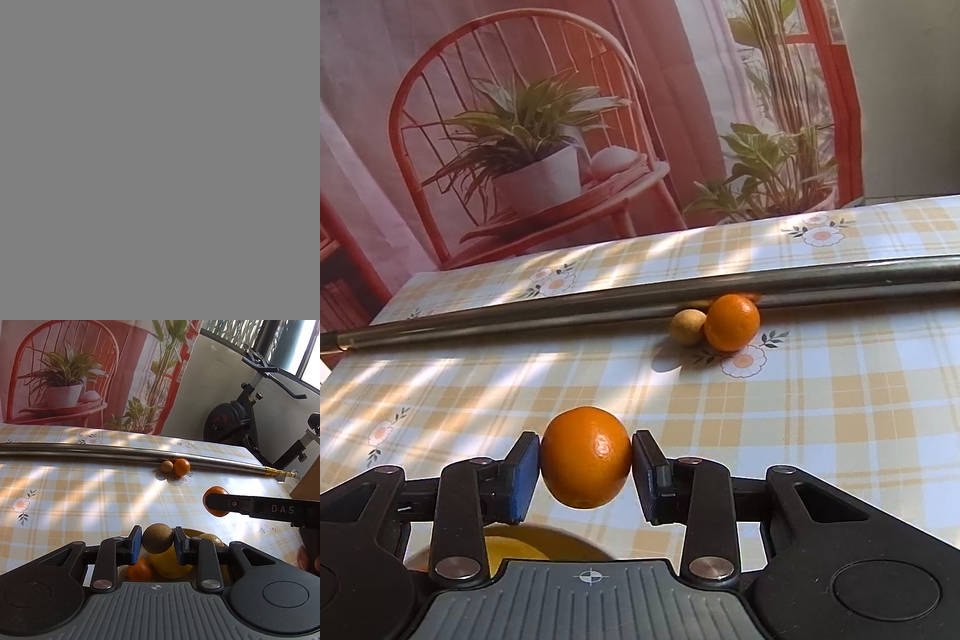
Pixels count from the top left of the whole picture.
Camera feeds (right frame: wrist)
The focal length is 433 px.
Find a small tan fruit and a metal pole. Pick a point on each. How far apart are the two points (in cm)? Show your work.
Small tan fruit: at (688, 326), depth ≈ 28.4 cm
Metal pole: at (663, 297), depth ≈ 31.0 cm
Gap across the image ≈ 2.6 cm
Depth gap = 31.0 - 28.4 = 2.6 cm
Distance = sqrt(gap across the image^2 + depth gap^2) = sqrt(2.6^2 + 2.6^2) = 3.7 cm
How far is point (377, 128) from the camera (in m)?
0.524
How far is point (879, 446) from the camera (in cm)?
18.4
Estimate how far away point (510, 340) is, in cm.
38.8
